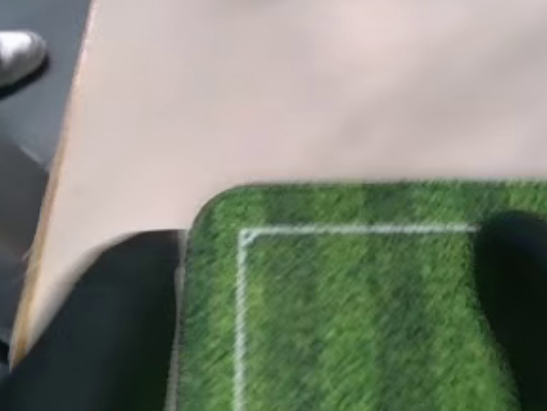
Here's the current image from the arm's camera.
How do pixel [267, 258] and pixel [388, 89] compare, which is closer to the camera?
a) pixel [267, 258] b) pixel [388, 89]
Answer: a)
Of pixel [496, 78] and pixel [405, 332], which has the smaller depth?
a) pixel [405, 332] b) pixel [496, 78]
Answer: a)
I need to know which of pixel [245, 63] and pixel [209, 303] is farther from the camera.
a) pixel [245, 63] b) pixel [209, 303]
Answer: a)
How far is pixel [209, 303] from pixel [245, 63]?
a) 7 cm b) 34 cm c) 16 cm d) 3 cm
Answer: a)
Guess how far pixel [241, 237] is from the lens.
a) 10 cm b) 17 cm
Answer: b)
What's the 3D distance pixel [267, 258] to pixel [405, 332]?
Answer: 3 cm
